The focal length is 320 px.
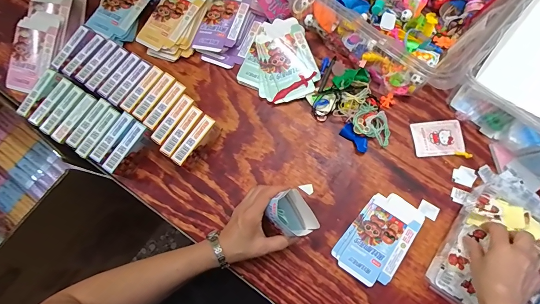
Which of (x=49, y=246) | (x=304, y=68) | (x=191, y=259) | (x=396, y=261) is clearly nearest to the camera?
(x=191, y=259)

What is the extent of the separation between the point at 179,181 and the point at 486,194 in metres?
0.522

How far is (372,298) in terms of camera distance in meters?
0.521

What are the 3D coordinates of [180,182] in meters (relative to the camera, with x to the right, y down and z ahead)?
(-0.161, 0.054, 0.582)

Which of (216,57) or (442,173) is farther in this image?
(216,57)

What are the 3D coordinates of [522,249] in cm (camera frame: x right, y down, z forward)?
(35.0, 13.5, 45.0)

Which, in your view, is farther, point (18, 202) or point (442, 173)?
point (18, 202)

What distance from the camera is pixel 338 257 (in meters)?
0.531

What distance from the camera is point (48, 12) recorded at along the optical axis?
66.6cm

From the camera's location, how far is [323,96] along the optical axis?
59.8 centimetres

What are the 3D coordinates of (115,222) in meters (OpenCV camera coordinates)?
(-0.385, 0.176, 0.809)

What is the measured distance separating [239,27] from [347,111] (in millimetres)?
263

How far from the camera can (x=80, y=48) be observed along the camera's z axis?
57.4cm

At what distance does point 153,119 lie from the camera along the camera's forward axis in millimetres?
542

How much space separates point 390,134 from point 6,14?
83.1 cm

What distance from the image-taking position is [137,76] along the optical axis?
559 millimetres

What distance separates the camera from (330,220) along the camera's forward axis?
558 mm

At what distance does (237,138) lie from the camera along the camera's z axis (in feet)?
1.959

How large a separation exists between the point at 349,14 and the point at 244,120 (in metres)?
0.253

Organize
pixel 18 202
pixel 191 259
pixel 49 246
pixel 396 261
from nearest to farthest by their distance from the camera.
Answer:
1. pixel 191 259
2. pixel 396 261
3. pixel 49 246
4. pixel 18 202

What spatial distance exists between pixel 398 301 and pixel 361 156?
0.243 metres

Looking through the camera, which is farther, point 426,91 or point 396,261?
point 426,91

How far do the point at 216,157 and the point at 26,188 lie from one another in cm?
49.9
